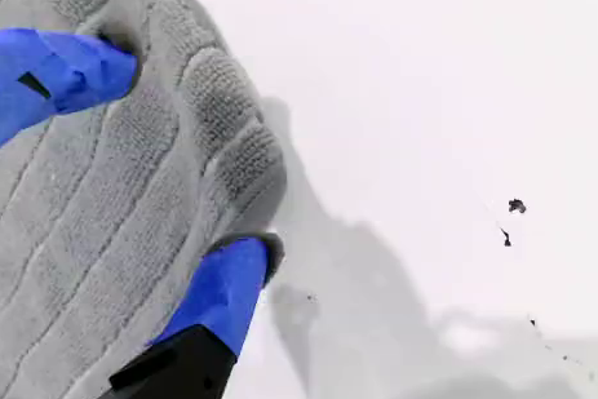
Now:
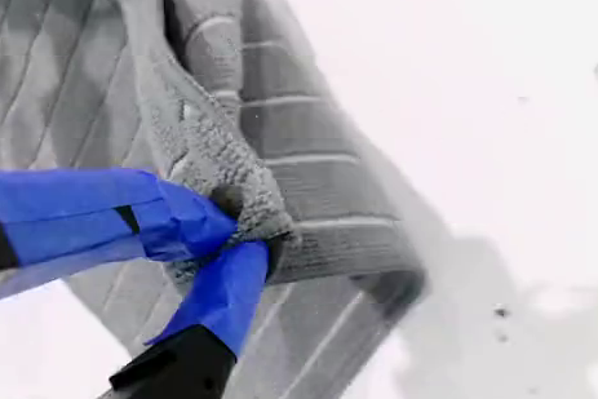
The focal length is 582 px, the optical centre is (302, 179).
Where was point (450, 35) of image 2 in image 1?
out of view
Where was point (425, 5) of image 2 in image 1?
out of view
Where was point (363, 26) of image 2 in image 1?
out of view
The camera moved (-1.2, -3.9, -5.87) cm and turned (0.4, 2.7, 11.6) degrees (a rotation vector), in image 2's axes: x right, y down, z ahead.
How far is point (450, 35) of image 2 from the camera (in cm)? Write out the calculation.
In image 1: out of view, so can't triangulate
Estimated depth ≈ 18.9 cm
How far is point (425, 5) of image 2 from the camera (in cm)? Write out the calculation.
In image 1: out of view, so can't triangulate
Estimated depth ≈ 19.1 cm
